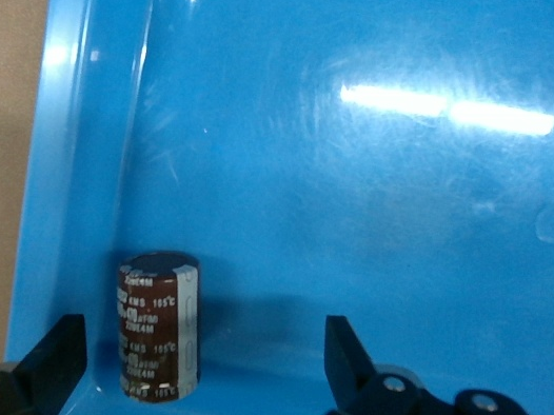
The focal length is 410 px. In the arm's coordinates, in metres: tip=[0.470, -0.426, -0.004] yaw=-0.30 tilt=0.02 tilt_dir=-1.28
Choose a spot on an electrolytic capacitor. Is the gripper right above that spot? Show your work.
Electrolytic capacitor: pixel (158, 327)
Going straight down, the gripper lands at: (205, 337)
Gap right in the image ≈ -0.013 m
Gap up in the image ≈ 0.019 m
Image right, in the arm's axes = (cos(yaw), sin(yaw)) = (cos(-0.30), sin(-0.30)) = (0.955, -0.296)
Image up, in the arm's axes = (-sin(yaw), cos(yaw)) = (0.296, 0.955)
Move = gap right · image right + gap up · image up = -0.013 · (0.955, -0.296) + 0.019 · (0.296, 0.955) = (-0.007, 0.022) m
New position = tip + move = (0.470, -0.426) + (-0.007, 0.022) = (0.463, -0.404) m
Length of the move = √((-0.007)² + 0.022²) = 0.023 m
Lined up (within 0.02 m)? 0.023 ≥ 0.02, so no
